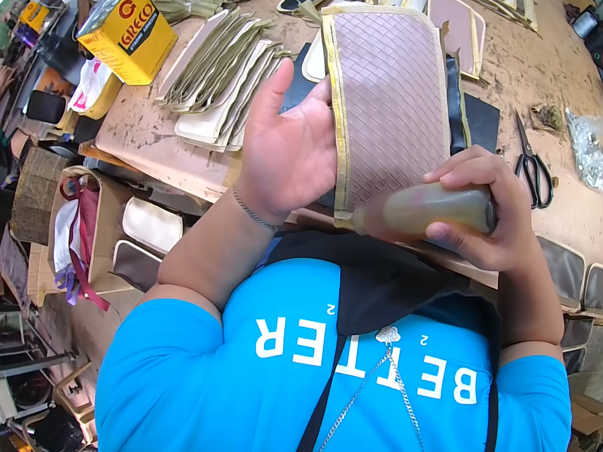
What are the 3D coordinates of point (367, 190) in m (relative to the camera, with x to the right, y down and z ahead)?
(0.063, -0.033, 0.250)

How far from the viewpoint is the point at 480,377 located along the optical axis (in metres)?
0.186

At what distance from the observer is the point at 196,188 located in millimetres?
483

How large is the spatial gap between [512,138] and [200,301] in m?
0.589

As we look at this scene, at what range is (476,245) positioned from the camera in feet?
0.571

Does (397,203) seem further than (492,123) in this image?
No

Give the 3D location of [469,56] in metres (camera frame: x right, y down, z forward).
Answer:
(0.336, -0.344, 0.388)

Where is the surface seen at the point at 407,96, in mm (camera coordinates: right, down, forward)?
(100, -125, 223)

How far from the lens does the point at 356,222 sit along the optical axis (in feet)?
0.807

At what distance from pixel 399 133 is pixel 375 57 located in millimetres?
80

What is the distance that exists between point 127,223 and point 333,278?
685mm

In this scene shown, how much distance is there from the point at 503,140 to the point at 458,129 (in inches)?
4.85

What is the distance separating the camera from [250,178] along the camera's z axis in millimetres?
232

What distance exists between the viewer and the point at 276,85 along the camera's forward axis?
0.186 meters

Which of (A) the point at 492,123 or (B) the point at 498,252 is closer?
(B) the point at 498,252

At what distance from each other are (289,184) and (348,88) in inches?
4.12

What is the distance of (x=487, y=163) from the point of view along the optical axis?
15.0 cm

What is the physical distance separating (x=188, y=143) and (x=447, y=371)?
1.743ft

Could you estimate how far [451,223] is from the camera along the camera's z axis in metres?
0.181

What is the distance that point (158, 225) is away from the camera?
0.664m
